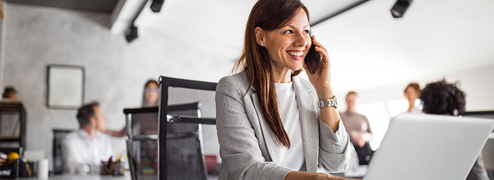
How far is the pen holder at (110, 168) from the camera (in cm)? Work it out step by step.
Edge pixels: (100, 168), (123, 168)
True size ≈ 15.7 cm
Apparent size = 123 - 100 = 23 px
Focal length ≈ 430 px
Depth = focal length × true size / apparent size = 430 × 15.7 / 23 = 293.5 cm
